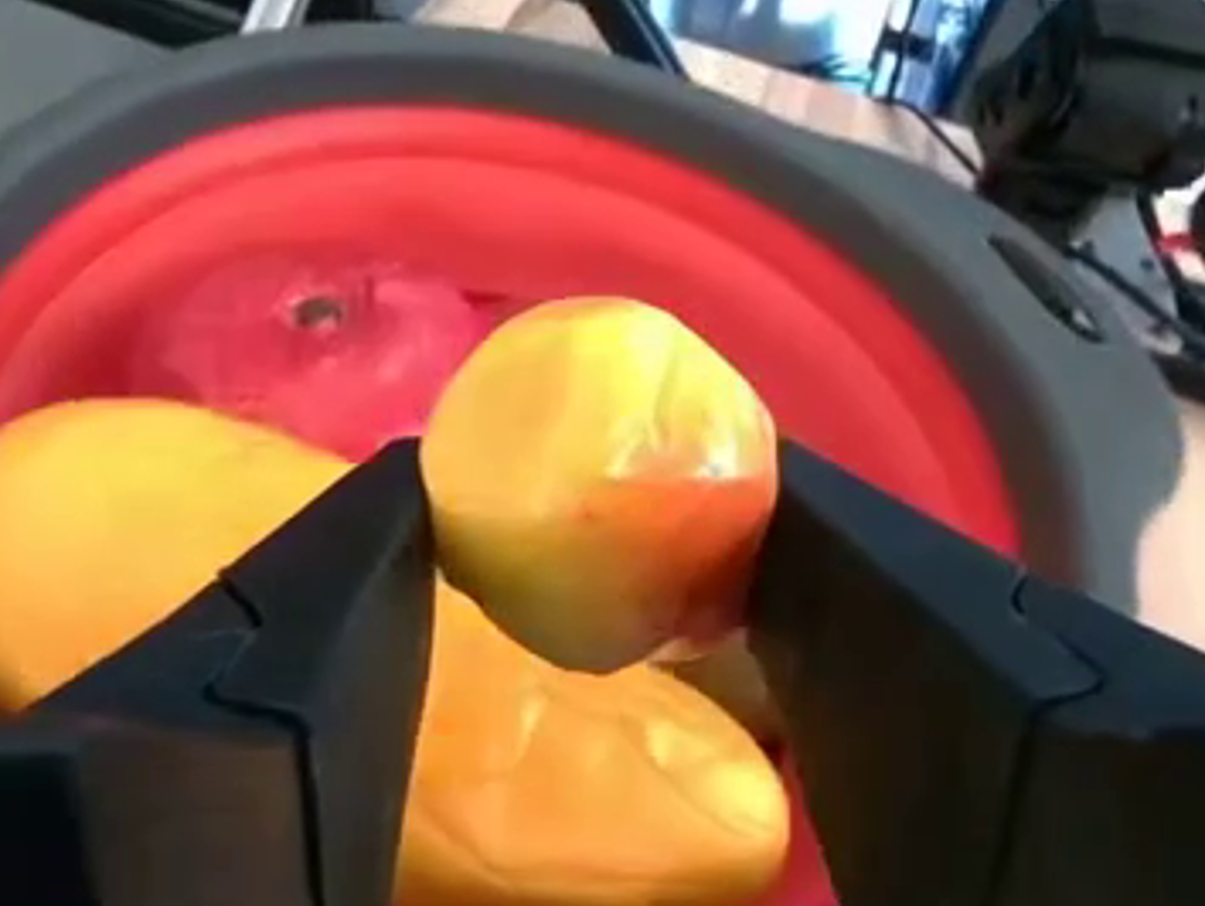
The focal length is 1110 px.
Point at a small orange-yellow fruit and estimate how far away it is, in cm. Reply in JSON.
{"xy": [597, 447], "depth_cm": 9.0}
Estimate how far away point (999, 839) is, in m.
0.064
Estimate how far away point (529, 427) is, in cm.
9.3
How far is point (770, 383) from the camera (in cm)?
23.5
